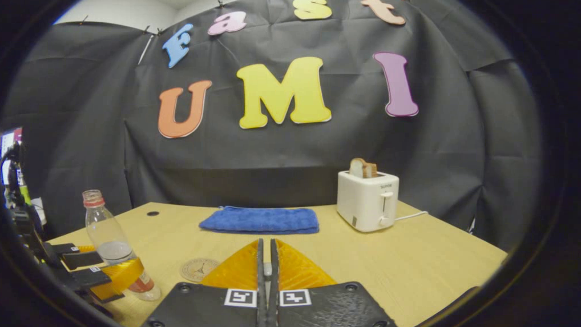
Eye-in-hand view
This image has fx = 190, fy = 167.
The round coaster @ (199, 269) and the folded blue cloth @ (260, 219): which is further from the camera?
The folded blue cloth is the farther one.
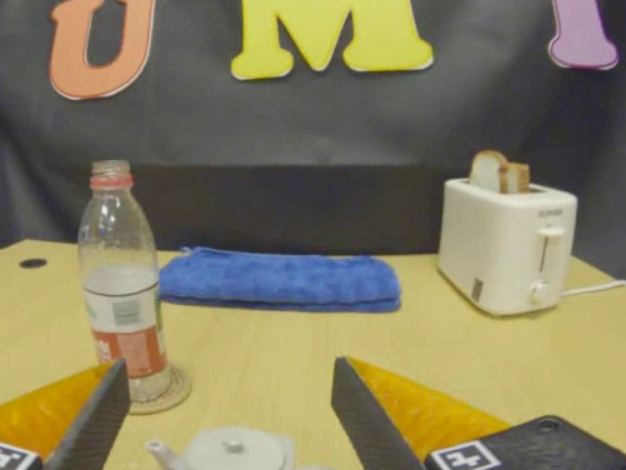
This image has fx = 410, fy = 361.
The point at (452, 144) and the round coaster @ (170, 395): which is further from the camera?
The point at (452, 144) is the farther one.
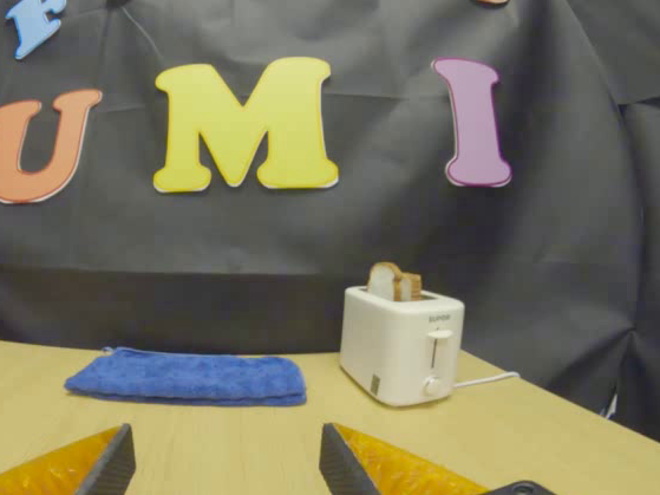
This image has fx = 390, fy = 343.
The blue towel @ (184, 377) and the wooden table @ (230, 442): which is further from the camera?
The blue towel is the farther one.
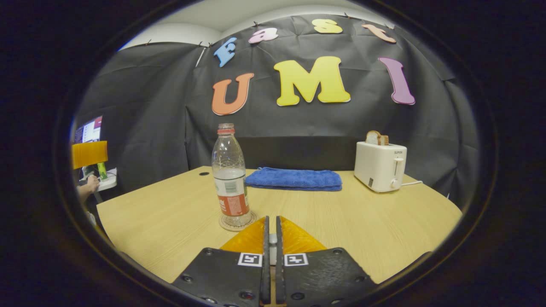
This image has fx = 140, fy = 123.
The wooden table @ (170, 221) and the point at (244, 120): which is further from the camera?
The point at (244, 120) is the farther one.
